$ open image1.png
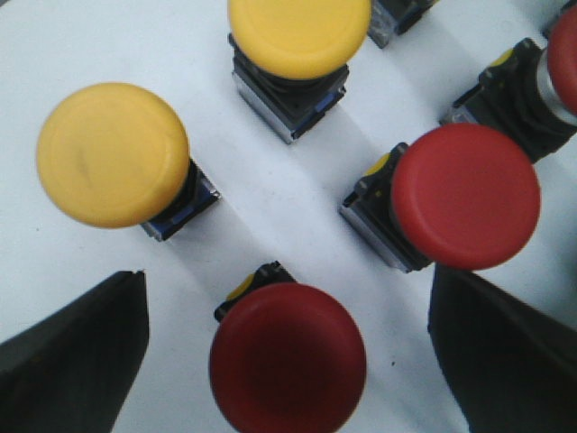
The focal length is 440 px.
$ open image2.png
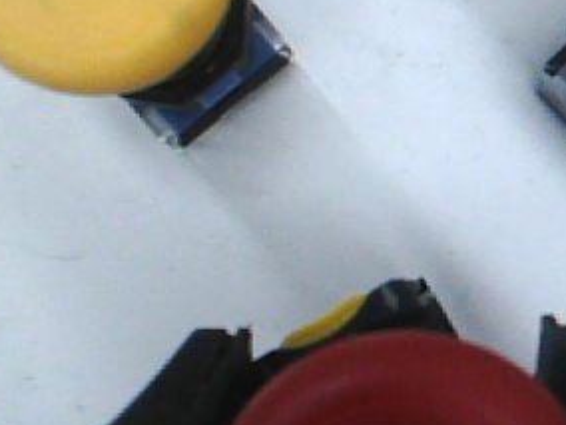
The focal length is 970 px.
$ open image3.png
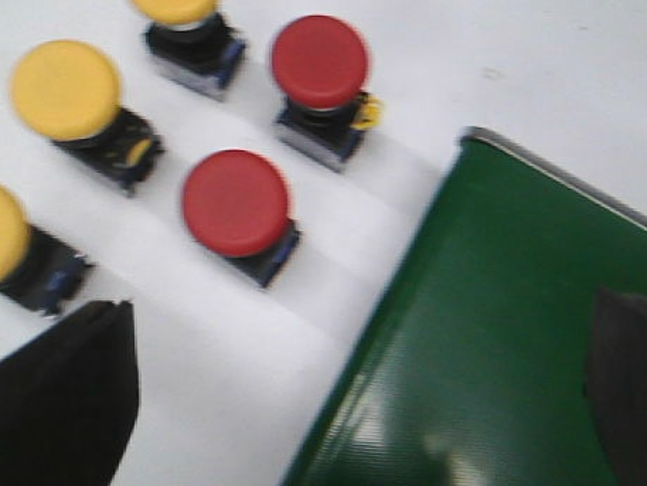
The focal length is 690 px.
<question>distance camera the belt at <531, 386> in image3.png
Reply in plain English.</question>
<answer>The distance between the lens and the belt at <531, 386> in image3.png is 234 mm.</answer>
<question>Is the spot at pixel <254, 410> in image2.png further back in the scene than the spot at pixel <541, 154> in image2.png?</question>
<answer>No.</answer>
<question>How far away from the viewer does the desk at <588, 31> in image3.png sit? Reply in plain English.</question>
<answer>The distance from the camera to the desk at <588, 31> in image3.png is 342 mm.</answer>
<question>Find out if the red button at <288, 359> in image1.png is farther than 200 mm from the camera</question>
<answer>No.</answer>
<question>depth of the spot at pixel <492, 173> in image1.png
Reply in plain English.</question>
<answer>In camera coordinates, the spot at pixel <492, 173> in image1.png has a depth of 114 mm.</answer>
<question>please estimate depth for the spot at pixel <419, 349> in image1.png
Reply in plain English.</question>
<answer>The z-distance from the camera to the spot at pixel <419, 349> in image1.png is 182 mm.</answer>
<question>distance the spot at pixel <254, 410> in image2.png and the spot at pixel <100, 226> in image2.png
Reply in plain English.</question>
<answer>A string stretched from the spot at pixel <254, 410> in image2.png to the spot at pixel <100, 226> in image2.png would measure 108 mm.</answer>
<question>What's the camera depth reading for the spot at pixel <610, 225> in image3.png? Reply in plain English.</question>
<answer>In camera coordinates, the spot at pixel <610, 225> in image3.png has a depth of 246 mm.</answer>
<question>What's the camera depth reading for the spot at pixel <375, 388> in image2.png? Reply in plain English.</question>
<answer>The distance between the lens and the spot at pixel <375, 388> in image2.png is 95 mm.</answer>
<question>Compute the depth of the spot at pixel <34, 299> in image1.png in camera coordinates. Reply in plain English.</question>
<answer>Along the camera's viewing axis, the spot at pixel <34, 299> in image1.png is 176 mm out.</answer>
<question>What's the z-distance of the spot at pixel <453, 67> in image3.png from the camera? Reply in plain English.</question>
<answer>Judging by eye, the spot at pixel <453, 67> in image3.png is 335 mm from the camera.</answer>
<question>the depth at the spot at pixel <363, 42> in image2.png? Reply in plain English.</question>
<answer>The image puts the spot at pixel <363, 42> in image2.png at a depth of 198 mm.</answer>
